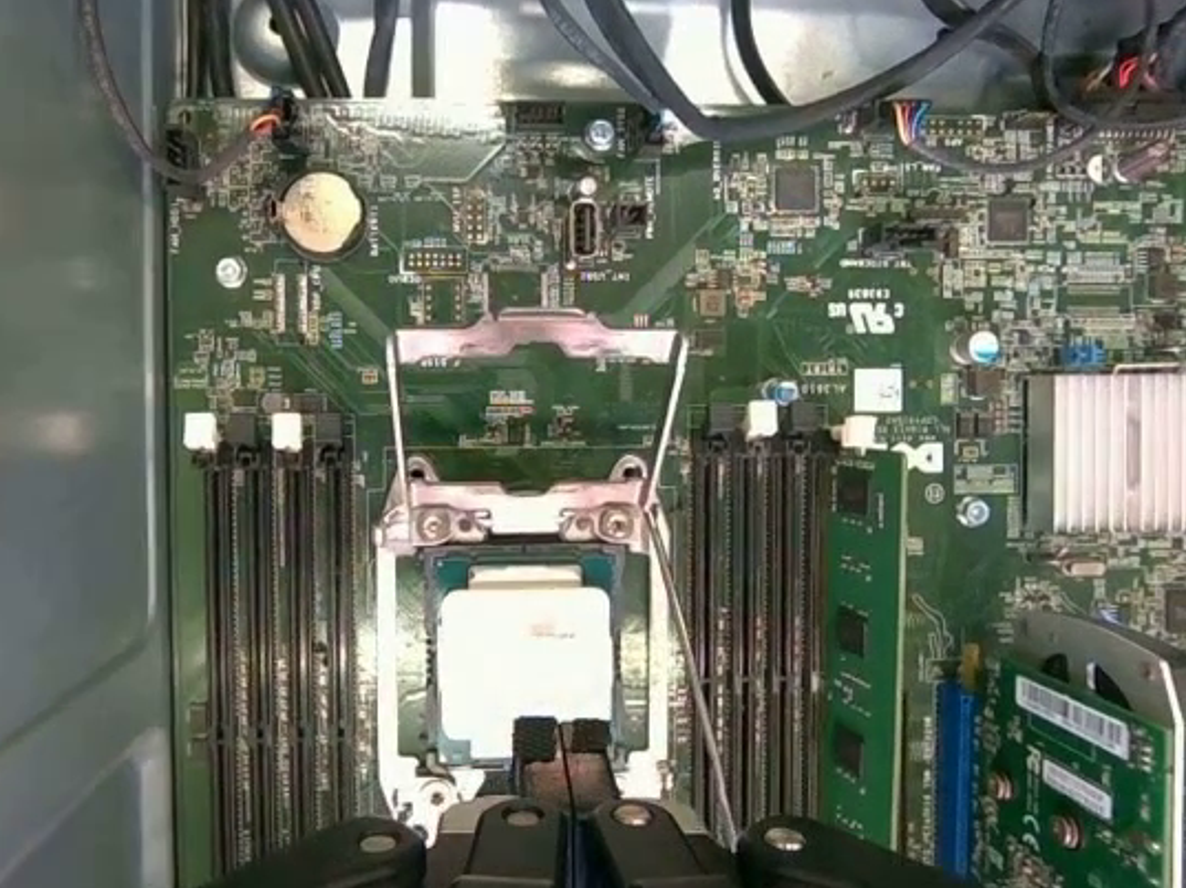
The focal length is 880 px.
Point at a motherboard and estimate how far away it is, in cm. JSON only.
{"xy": [551, 385], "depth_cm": 22.7}
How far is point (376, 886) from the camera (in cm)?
9.8
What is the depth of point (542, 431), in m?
0.23
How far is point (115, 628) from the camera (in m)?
0.20
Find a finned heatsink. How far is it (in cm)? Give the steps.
Pixel: (1120, 440)
Opposite edges: (1119, 374), (1119, 531)
Size in pixels = 531 − 374 = 157 px
True size ≈ 4.1 cm
Depth = focal length × true size ÷ size in pixels = 880 × 4.1 ÷ 157 = 23.0 cm
